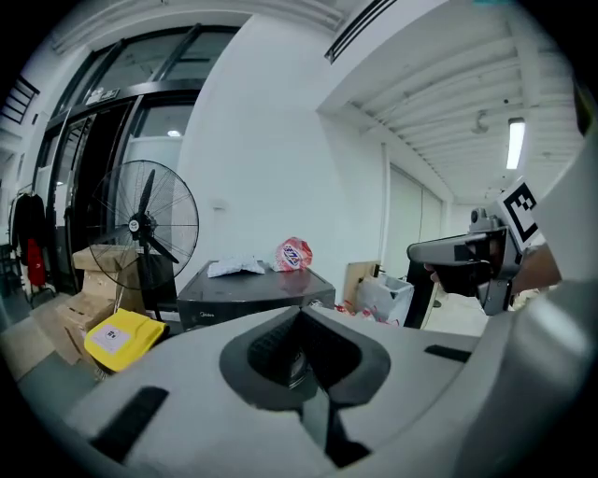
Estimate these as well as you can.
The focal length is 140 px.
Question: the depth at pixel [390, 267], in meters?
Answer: 2.163 m

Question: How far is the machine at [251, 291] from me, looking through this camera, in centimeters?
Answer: 49.3 cm

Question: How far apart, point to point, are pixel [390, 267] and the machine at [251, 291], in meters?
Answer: 2.451 m

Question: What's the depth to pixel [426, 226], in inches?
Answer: 110.4 in

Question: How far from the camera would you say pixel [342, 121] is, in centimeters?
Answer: 141.9 cm

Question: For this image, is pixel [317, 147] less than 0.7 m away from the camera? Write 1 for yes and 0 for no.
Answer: 0

